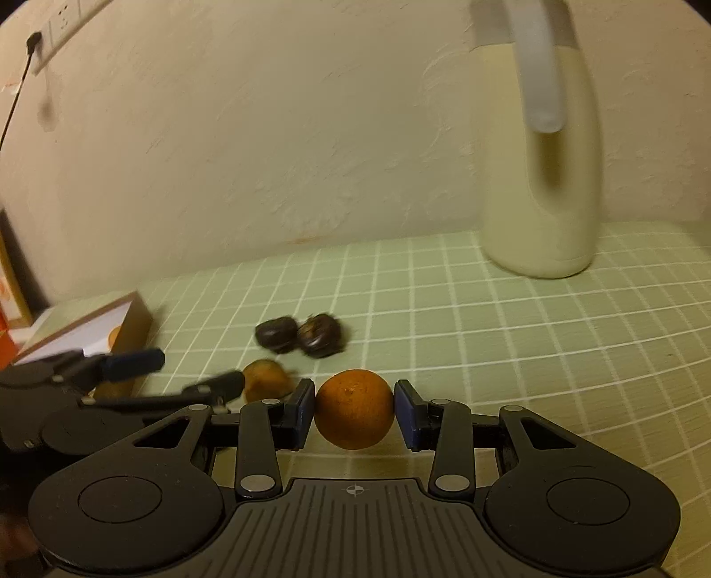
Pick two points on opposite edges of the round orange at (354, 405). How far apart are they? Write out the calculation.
Physical span ≈ 3.4 cm
Opposite edges: (354, 369), (354, 450)
Apparent span = 450 - 369 = 81 px
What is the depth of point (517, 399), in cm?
19.4
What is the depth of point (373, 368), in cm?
24.7
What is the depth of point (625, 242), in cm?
29.9
